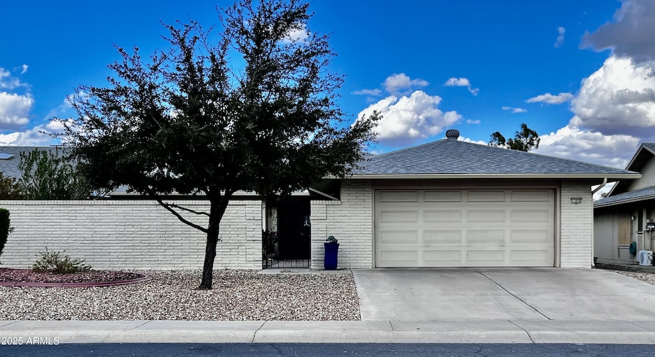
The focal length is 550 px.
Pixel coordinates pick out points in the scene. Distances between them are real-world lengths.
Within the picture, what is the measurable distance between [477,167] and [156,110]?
812 centimetres

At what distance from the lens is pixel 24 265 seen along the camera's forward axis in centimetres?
1408

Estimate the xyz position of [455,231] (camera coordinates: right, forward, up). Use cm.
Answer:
(334, 1443, -137)

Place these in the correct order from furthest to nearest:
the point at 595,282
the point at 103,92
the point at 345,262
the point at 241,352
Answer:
the point at 345,262, the point at 595,282, the point at 103,92, the point at 241,352

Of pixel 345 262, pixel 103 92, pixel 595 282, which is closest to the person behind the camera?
pixel 103 92

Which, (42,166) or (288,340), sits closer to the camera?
(288,340)

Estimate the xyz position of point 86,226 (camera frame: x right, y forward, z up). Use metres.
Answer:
(-6.13, 14.12, -1.23)

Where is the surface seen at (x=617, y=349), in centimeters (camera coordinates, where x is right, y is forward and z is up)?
(363, 695, -214)

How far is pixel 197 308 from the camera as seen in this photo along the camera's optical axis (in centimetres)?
900

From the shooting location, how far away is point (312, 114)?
10.4 meters

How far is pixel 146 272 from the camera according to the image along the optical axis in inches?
537

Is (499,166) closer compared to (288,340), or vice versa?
(288,340)

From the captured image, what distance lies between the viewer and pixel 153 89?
9.89m

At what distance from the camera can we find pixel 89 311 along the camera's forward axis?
28.8ft

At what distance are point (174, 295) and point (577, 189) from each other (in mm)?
10251

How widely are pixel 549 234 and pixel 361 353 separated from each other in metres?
9.47

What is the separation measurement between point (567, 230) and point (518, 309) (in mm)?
5746

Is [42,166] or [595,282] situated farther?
[42,166]

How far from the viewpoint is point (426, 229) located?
14422mm

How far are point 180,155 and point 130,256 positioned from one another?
5656mm

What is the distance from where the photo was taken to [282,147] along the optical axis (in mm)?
10227

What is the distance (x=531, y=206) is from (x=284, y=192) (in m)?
7.11

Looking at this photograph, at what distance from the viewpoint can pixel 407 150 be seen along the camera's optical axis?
52.3ft
